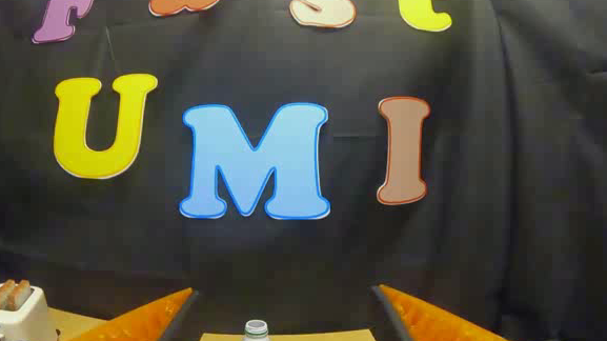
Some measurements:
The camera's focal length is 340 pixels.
(1) distance from camera to the point at (80, 241)? Tell me briefly.
Solution: 73.4 centimetres from the camera.
(2) How far from the camera would you say the point at (54, 157) is? Tell me briefly.
Solution: Approximately 72.4 centimetres.
(3) How far does the camera sit from the point at (274, 97)? Tell me briefly.
Solution: Maybe 79.1 centimetres.
